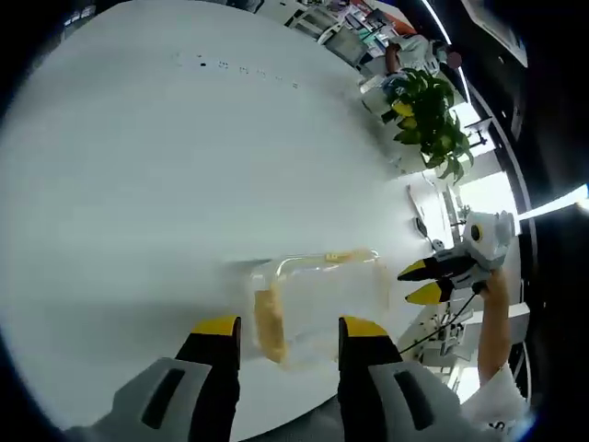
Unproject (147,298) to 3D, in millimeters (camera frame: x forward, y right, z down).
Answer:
(137, -136, 67)

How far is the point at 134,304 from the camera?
12.8cm

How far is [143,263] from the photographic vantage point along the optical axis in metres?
0.143

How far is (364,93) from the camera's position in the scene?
0.568 meters

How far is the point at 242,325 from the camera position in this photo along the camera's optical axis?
0.185 m

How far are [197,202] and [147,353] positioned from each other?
0.555ft

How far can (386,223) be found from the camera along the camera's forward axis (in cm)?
40.7

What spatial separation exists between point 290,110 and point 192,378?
1.233ft

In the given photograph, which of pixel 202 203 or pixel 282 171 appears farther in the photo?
pixel 282 171

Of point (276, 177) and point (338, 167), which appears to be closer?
point (276, 177)

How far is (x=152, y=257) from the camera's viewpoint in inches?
5.90

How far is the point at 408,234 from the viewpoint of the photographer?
47.4 centimetres

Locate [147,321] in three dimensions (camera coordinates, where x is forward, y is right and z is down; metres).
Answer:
(0.131, -0.137, 0.089)

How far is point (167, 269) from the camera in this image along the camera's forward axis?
156 millimetres

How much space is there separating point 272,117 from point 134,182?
228 millimetres

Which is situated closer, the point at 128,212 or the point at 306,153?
the point at 128,212

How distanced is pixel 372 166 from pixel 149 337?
520mm
